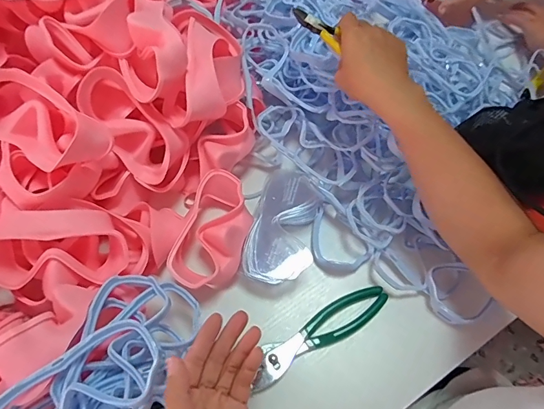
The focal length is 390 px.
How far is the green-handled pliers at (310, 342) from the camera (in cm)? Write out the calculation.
Opposite edges: (252, 383), (388, 295)
Physical size across the view ~ 18.6 cm
Size in the image = sqrt((388 - 252)**2 + (383 - 295)**2) = 162 px
Distance from the camera = focal length * physical size / size in the image = 390 * 18.6 / 162 = 44.8 cm
